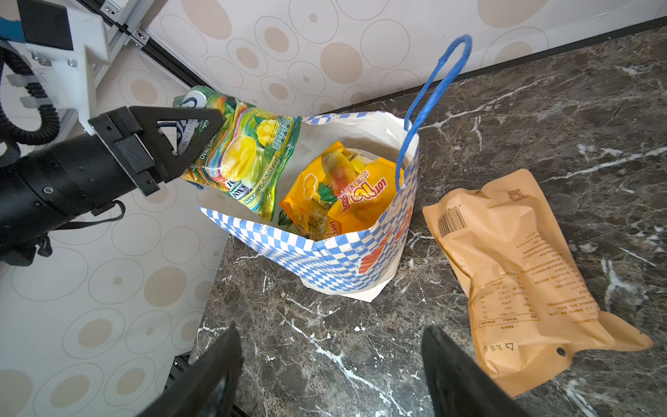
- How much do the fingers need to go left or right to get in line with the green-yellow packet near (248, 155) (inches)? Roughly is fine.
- Approximately 4 inches to the left.
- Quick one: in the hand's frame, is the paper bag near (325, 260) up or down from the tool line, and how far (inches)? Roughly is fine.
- The up/down offset of the paper bag near (325, 260) from the tool axis, in the gripper's own frame, is 3 inches down.
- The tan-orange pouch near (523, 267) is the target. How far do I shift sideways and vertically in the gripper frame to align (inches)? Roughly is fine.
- Go 10 inches to the right and 4 inches down.
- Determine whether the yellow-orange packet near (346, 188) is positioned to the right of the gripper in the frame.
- Yep.
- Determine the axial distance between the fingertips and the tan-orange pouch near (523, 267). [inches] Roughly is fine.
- Still 7 inches.
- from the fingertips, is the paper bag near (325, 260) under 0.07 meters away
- Nope.
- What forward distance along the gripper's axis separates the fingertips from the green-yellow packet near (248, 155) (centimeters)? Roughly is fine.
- Looks like 21 centimeters.
